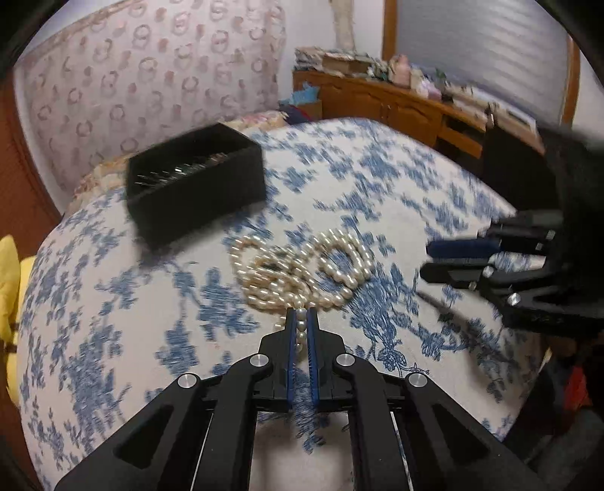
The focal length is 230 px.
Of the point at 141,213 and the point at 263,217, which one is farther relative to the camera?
the point at 263,217

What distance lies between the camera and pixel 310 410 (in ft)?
0.35

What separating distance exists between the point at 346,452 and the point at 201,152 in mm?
330

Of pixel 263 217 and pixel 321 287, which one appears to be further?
pixel 263 217

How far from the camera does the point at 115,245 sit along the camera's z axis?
189 millimetres

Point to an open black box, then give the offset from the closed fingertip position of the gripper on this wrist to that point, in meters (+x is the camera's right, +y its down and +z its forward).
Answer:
[196, 189], offset (-0.086, -0.091, 0.041)

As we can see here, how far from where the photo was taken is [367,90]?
123.3 centimetres

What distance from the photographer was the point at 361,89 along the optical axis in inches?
49.79

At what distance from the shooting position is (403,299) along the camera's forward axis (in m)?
0.15

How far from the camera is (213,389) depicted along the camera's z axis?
0.07 metres

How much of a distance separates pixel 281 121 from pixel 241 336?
128.7cm

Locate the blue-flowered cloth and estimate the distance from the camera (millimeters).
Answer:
(113, 302), 146 millimeters

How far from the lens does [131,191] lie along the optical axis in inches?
6.91

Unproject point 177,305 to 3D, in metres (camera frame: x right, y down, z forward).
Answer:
(-0.090, 0.035, 0.149)

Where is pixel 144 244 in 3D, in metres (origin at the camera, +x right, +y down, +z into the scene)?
(-0.153, -0.013, 0.189)

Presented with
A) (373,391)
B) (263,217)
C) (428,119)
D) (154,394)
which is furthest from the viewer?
(428,119)

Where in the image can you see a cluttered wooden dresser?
(408, 102)

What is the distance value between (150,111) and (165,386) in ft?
6.81

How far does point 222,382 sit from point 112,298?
16.0cm

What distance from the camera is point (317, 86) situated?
1.57 metres
